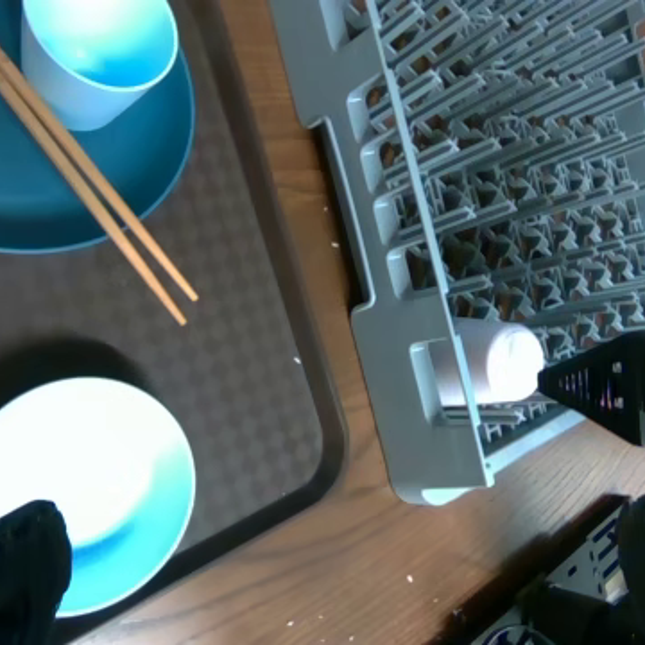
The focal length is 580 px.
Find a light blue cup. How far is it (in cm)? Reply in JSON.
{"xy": [97, 43], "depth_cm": 34.4}
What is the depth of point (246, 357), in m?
0.416
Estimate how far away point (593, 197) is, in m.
0.655
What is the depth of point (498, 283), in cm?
56.7
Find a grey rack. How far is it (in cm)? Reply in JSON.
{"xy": [533, 221], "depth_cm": 60.4}
